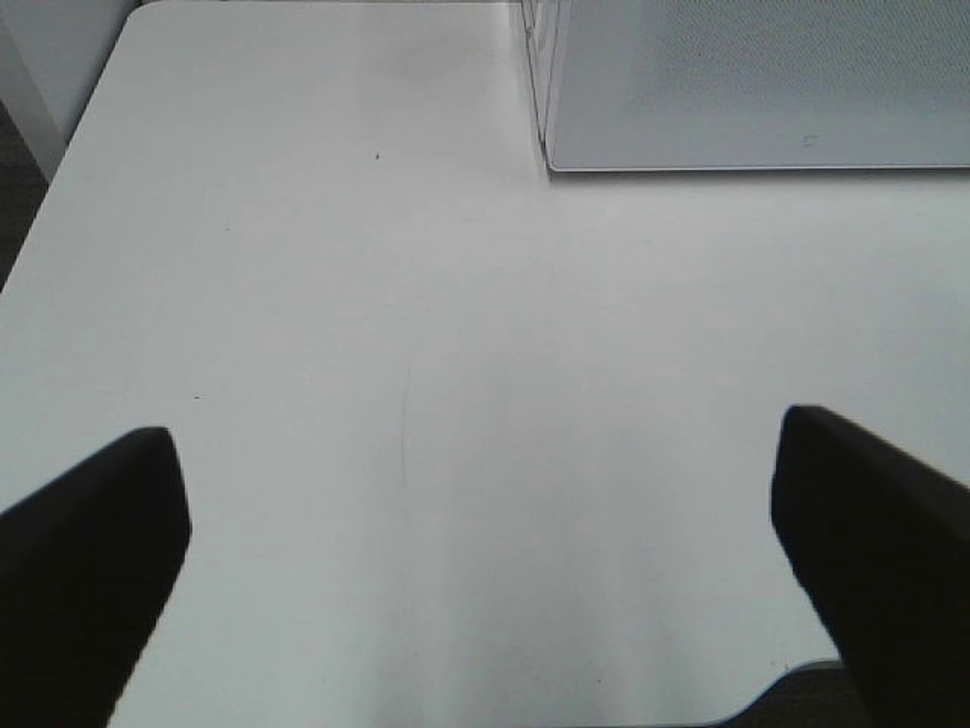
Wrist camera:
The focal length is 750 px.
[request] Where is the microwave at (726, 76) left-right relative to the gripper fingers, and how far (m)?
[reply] 0.162 m to the right.
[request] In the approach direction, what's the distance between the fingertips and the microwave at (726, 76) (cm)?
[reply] 40.4 cm.
